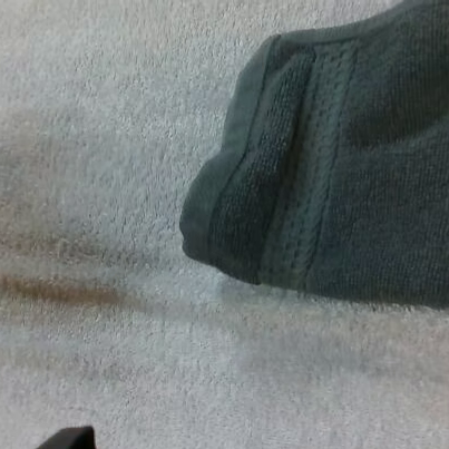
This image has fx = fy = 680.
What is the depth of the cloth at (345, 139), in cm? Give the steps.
Actual size ~ 15.3 cm
Edge pixels: (333, 296), (355, 23)
Size in pixels = sqrt((355 - 333)**2 + (296 - 23)**2) = 274 px
Depth = focal length * actual size / size in pixels = 680 * 15.3 / 274 = 38.0 cm
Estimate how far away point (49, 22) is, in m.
0.547
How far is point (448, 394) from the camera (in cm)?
33.7
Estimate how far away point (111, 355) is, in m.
0.452
